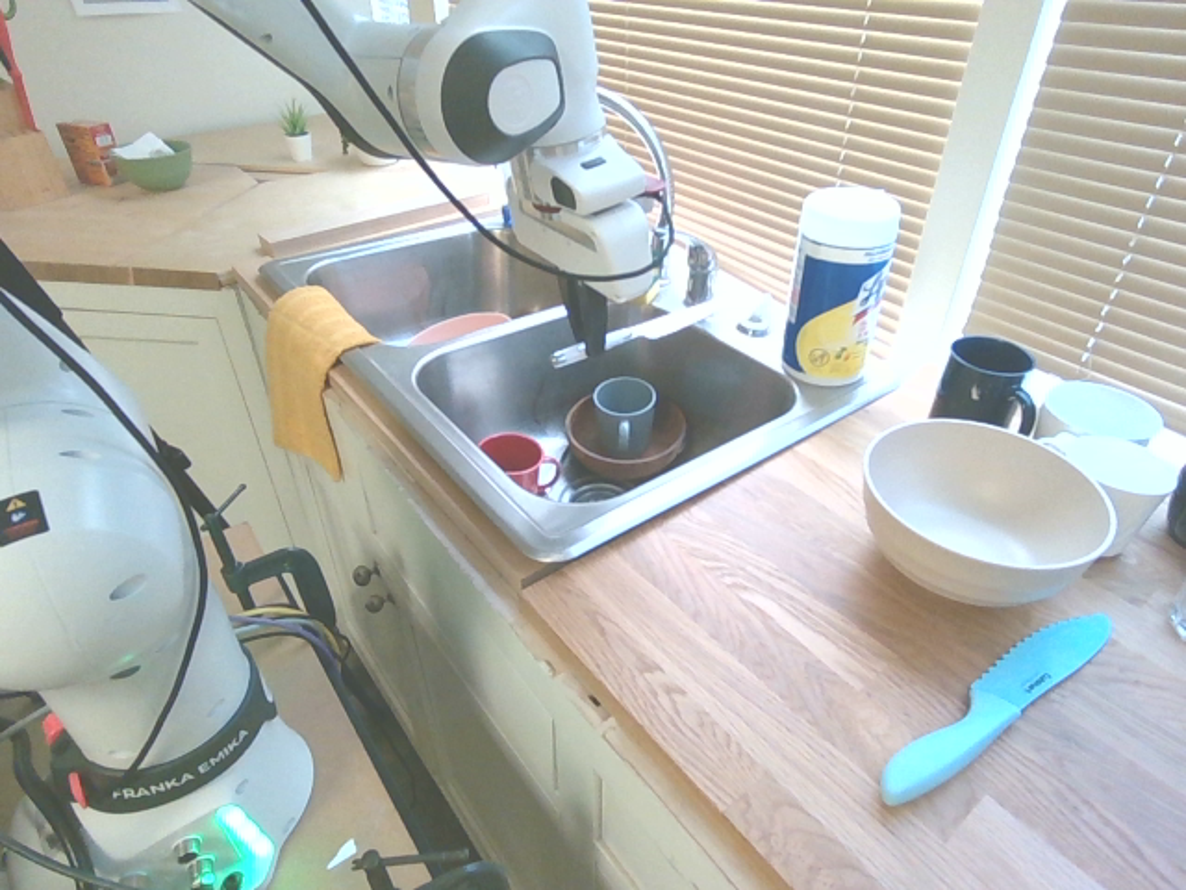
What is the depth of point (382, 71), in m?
0.517
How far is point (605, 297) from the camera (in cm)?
70.4
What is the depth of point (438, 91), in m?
0.489
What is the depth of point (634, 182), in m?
0.582
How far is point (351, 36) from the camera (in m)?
0.530
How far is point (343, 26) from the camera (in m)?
0.523
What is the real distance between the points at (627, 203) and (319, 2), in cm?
25.7
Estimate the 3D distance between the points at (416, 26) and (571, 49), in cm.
11.3
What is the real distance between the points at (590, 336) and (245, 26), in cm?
37.5
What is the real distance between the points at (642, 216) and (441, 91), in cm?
18.3
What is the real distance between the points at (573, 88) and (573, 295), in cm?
20.0
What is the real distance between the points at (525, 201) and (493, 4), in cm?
21.3
